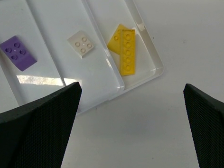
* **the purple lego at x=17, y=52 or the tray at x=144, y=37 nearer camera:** The purple lego
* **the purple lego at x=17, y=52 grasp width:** 0.03 m
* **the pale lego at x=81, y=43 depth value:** 0.37 m
